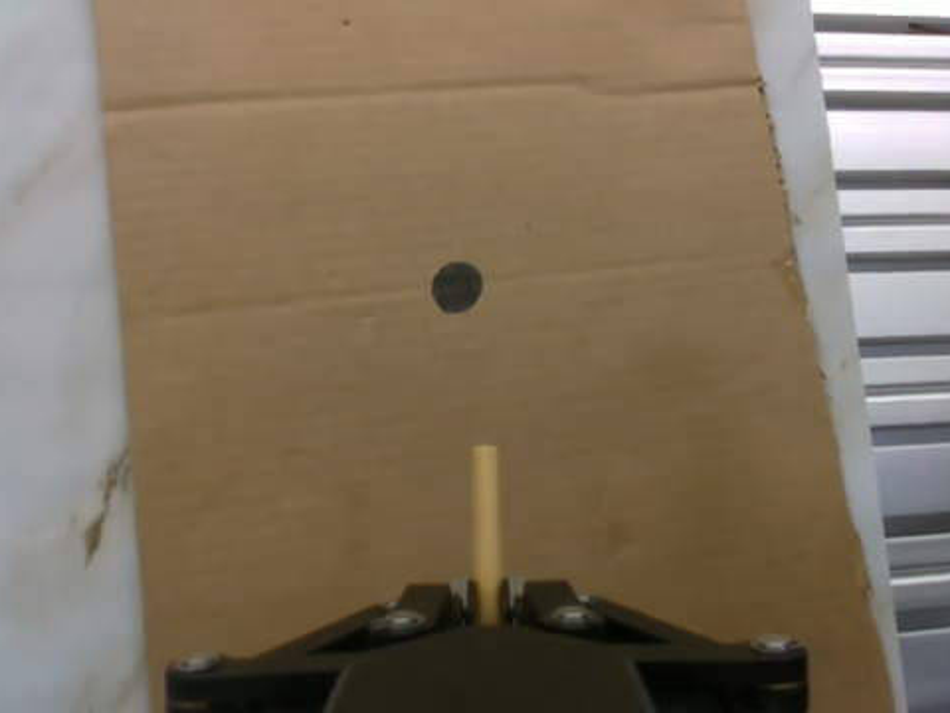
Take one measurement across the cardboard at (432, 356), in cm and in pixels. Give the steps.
Physical size ~ 28.8 cm
Opposite edges: (125, 356), (814, 356)
Apparent size = 814 - 125 = 689 px
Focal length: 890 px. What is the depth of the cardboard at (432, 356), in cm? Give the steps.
Depth = focal length * physical size / apparent size = 890 * 28.8 / 689 = 37.2 cm
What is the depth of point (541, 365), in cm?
37.3
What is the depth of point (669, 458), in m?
0.375
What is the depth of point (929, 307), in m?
0.418
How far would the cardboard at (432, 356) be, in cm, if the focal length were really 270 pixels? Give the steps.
Depth = focal length * physical size / apparent size = 270 * 28.8 / 689 = 11.3 cm
